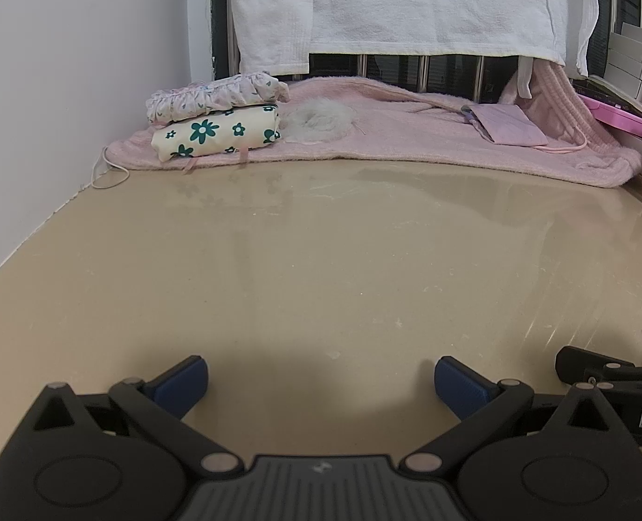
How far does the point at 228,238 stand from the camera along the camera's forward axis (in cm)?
26.2

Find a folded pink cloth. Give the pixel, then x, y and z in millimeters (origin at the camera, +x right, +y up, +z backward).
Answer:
(507, 124), at (347, 259, -543)

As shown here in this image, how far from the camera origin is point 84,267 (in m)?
0.23

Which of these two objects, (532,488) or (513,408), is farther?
(513,408)

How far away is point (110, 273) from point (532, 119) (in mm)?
790

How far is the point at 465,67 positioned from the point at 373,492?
82.7 centimetres

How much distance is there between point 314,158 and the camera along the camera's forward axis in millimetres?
411

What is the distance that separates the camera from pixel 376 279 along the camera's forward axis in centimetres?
22.0

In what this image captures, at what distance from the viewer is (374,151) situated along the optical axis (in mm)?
418

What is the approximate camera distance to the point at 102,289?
0.21 meters

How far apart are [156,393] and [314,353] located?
0.09 m

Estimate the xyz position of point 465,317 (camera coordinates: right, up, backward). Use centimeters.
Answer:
(8.5, -3.3, -19.0)

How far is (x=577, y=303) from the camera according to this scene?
19.7 cm

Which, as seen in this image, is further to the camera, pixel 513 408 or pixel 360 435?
pixel 360 435

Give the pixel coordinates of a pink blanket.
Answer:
(393,133)

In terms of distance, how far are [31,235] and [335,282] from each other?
0.34 metres

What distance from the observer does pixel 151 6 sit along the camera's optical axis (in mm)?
467

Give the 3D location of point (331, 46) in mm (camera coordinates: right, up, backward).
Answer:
(20, 406, -566)

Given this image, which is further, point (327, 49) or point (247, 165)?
point (327, 49)
